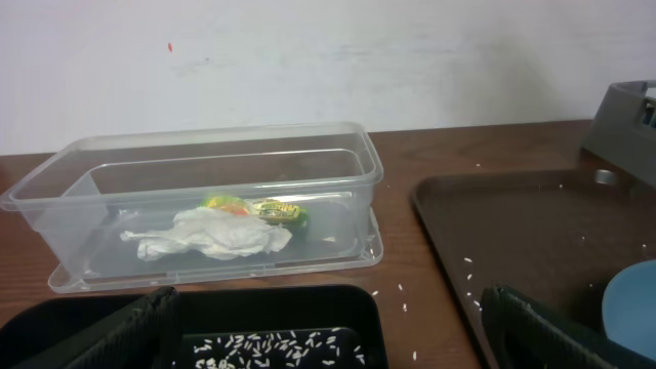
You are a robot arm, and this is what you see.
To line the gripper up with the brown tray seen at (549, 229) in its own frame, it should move 24.3 centimetres to the right and 13.2 centimetres down.
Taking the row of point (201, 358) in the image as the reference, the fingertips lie above it.
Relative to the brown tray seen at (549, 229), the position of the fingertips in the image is lower.
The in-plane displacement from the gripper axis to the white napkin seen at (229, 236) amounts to 9.6 centimetres to the left and 11.1 centimetres down.
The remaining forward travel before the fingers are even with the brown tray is 23.6 centimetres.
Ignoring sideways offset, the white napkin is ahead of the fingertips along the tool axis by 19.3 centimetres.
